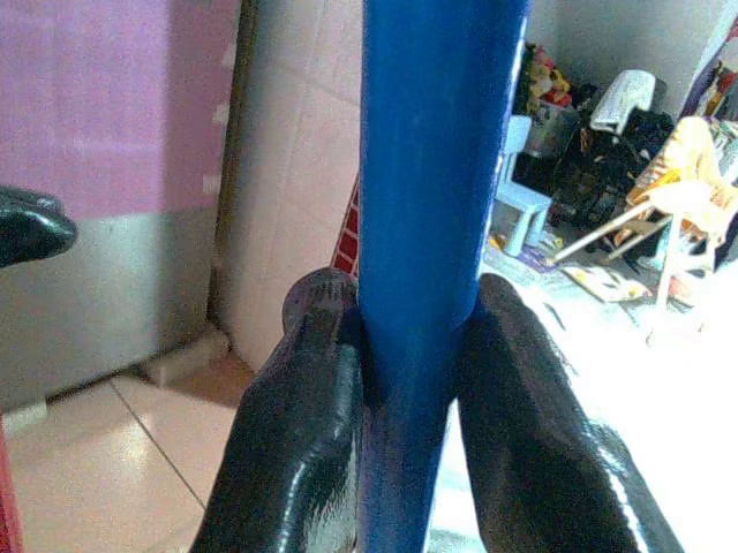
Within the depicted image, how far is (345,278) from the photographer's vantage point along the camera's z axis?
0.290 feet

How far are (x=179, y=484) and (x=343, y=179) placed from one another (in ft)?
2.215

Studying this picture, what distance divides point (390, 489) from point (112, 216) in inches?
33.78

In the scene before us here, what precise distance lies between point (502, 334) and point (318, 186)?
0.874 meters

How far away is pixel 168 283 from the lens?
0.984 metres

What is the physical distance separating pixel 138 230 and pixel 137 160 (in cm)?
13.7

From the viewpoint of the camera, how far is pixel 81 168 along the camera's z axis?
73.4cm

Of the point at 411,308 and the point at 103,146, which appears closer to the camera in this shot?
the point at 411,308

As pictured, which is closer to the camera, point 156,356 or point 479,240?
point 479,240

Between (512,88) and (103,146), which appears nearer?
(512,88)

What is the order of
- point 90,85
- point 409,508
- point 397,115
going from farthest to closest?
1. point 90,85
2. point 409,508
3. point 397,115

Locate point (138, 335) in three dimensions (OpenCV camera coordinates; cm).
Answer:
(-48.8, 14.1, 98.9)

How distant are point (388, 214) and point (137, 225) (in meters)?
0.904

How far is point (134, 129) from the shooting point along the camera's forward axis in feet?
2.531

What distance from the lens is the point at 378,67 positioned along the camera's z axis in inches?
2.39

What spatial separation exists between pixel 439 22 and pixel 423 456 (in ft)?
0.254

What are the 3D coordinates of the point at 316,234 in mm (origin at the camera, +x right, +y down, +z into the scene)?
(-108, -71, 953)

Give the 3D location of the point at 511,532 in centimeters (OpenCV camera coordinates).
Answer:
(1.9, 3.5, 6.3)

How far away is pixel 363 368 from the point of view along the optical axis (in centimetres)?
8.5

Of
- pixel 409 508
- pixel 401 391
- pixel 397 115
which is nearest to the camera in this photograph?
pixel 397 115

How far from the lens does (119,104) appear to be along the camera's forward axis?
73.3cm

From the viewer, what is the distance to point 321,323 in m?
0.075

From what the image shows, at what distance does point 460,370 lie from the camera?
84 mm
